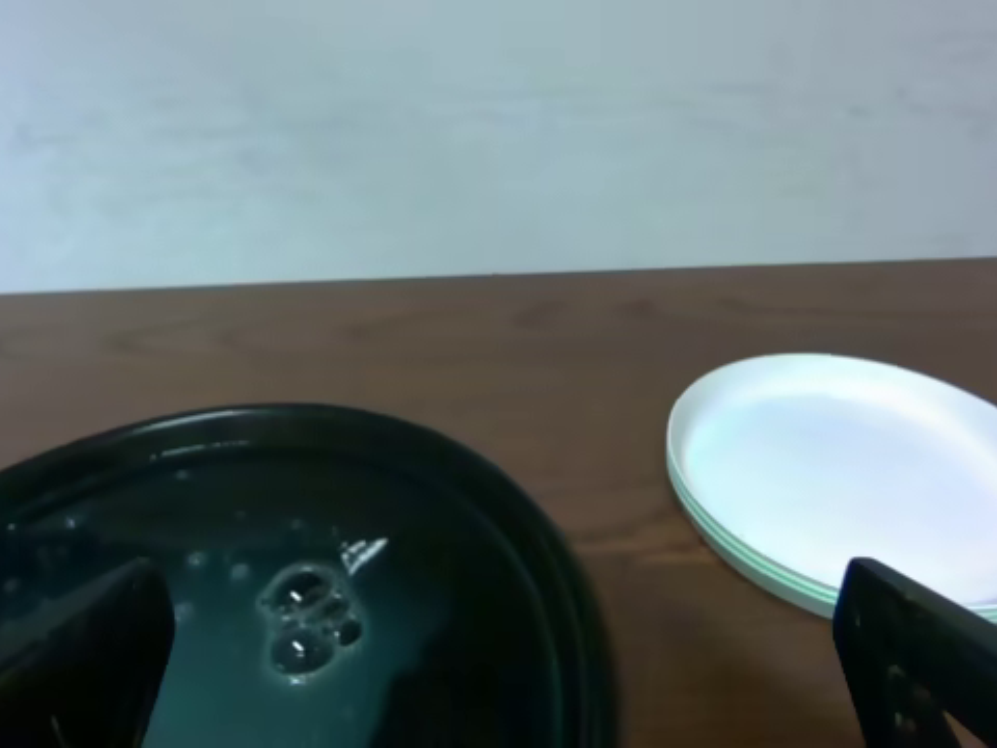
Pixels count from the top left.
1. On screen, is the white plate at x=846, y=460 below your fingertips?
no
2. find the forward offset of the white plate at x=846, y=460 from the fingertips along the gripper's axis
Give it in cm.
about 24.1 cm
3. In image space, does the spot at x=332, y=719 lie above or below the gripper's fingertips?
below
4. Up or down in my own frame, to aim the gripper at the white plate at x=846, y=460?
down
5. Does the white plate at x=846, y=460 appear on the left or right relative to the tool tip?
right
